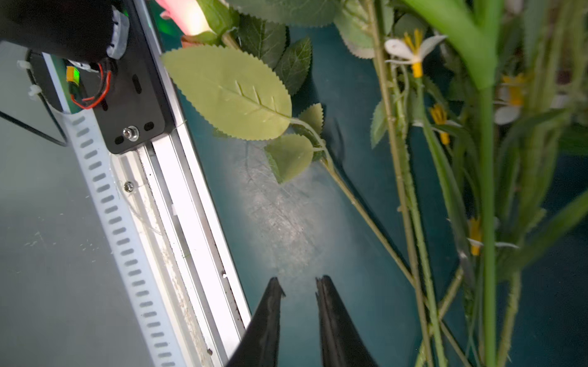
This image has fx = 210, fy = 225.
Query: What is the depth value of the surface at (60, 290)? Report lengths in mm. Tell me briefly.
Result: Estimated at 247 mm.
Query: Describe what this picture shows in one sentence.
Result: Dark gripper fingers point toward a teal surface where leafy stems and flowers lie to the right of a metal rail with a black mechanism and wires.
Query: which of the surface at (403, 344) and the surface at (279, 120) does the camera see from farther away
Tell me briefly.
Result: The surface at (403, 344) is the farther one.
Query: What's the camera's distance to the surface at (318, 223)? Report lengths in mm. Tell me briefly.
Result: 176 mm, roughly.
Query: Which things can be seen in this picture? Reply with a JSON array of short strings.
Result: ["green stems", "leaves", "small white and yellow flowers", "pink flower", "metal rail", "slotted white strip", "red wire", "black gripper fingers", "dark teal surface"]
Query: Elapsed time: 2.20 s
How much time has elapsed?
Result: The elapsed time is 2.20 s.
Query: depth from camera for the stems near (418, 227)
Report lengths in mm. Tell me briefly.
Result: The stems near (418, 227) sit about 157 mm away.
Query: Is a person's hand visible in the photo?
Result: No, there is no person's hand in view.
